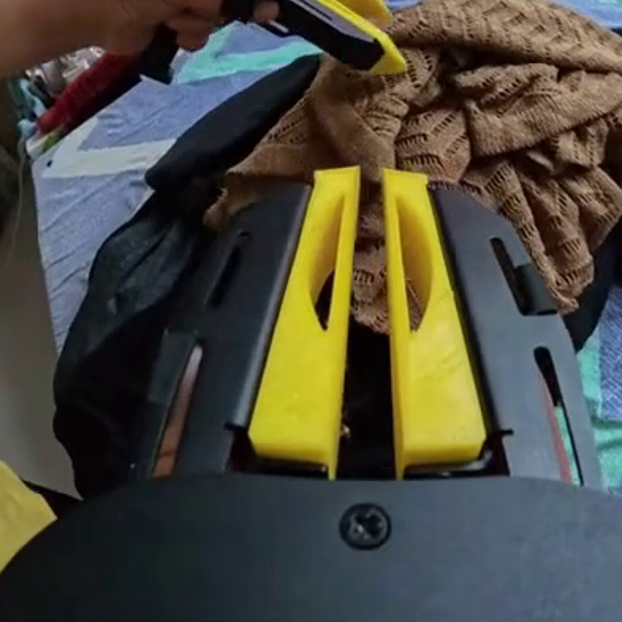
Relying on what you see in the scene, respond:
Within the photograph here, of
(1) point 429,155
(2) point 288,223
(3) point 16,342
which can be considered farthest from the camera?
(3) point 16,342

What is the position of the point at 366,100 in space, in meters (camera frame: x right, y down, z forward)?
(0.034, -0.131, 0.254)

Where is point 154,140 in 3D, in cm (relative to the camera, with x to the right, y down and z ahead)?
(-20.9, -21.0, 52.8)

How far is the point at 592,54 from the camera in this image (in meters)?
0.232

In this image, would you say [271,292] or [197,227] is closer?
[271,292]

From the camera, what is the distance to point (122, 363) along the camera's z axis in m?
0.335

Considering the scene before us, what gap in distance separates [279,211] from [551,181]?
207mm

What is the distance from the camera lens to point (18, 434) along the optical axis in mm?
1354

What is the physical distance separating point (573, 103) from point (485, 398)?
0.805 feet

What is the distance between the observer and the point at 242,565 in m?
0.052

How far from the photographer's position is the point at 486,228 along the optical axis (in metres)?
0.091

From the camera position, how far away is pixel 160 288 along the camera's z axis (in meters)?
0.352

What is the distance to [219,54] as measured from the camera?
571 millimetres

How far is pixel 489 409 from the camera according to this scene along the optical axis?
68 millimetres

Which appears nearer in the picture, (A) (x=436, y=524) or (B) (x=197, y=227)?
(A) (x=436, y=524)

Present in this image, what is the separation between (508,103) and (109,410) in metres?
0.361

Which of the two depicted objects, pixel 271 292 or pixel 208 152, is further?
pixel 208 152

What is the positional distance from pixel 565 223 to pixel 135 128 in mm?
551

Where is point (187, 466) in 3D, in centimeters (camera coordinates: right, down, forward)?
(-1.9, 2.4, 6.6)

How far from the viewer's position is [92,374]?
1.142 ft

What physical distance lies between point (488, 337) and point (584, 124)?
9.27 inches

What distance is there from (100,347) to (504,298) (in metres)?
0.345

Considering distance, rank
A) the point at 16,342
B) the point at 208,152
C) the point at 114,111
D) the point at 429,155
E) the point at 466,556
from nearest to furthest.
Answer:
the point at 466,556, the point at 429,155, the point at 208,152, the point at 114,111, the point at 16,342
